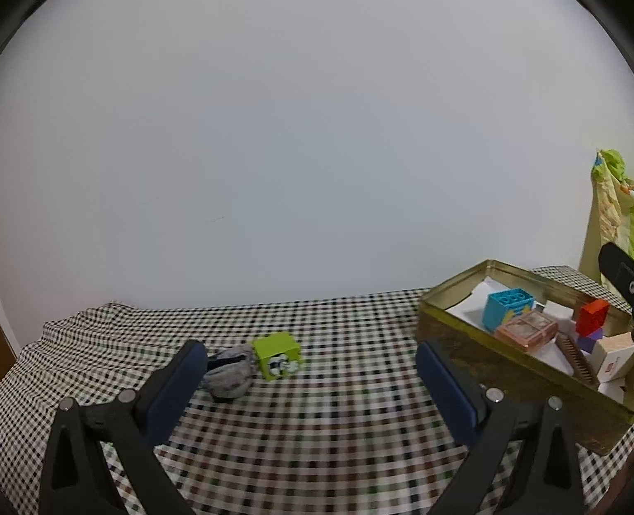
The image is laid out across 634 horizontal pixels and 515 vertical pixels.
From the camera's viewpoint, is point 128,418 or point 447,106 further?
point 447,106

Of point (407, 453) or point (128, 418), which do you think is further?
point (407, 453)

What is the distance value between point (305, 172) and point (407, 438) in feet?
1.105

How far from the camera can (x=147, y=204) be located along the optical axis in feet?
1.189

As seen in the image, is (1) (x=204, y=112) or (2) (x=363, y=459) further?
(1) (x=204, y=112)

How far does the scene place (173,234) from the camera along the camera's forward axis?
376mm

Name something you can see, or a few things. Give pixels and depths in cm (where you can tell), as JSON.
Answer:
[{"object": "red brick", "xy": [591, 316]}, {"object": "copper case", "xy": [526, 334]}, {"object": "gold tin box", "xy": [499, 363], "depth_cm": 16.2}, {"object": "green brick", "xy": [275, 351], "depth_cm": 21.9}, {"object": "comb", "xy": [576, 359]}, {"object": "blue brick", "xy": [506, 305], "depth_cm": 22.0}]

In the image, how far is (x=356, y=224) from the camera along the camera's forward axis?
1.212 ft

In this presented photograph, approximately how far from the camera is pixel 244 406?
0.190 m

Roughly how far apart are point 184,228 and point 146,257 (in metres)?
0.104

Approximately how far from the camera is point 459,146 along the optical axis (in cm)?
32.7

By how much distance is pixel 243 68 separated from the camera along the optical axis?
29.4 cm

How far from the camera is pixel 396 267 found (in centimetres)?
38.8

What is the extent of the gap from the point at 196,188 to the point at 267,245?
0.482 ft

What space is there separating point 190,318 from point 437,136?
46.8cm

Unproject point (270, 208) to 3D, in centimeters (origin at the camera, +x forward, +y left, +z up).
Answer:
(36.5, 6.8, 7.2)

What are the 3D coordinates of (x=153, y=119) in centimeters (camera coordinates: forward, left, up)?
(31.7, 27.4, 23.8)

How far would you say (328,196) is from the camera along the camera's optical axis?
358mm
